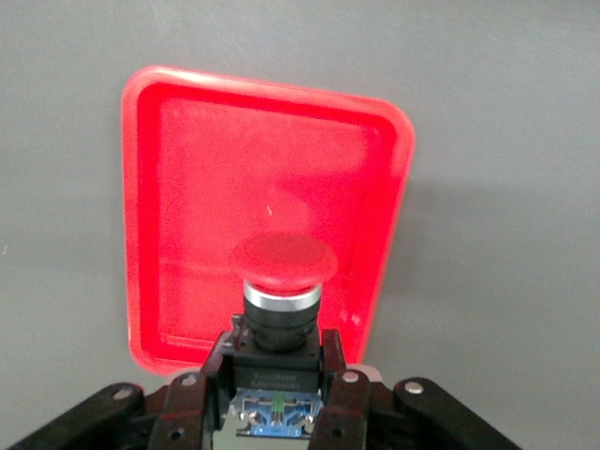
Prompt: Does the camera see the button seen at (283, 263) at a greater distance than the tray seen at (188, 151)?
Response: nope

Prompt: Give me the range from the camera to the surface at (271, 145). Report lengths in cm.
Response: Estimated at 35.9 cm.

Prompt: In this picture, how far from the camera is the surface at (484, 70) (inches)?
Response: It's 13.2 in away.

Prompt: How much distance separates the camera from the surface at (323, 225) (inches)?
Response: 15.2 in from the camera.

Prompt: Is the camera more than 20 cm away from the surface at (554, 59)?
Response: yep

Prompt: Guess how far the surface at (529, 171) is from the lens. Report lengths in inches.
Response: Estimated at 14.4 in.

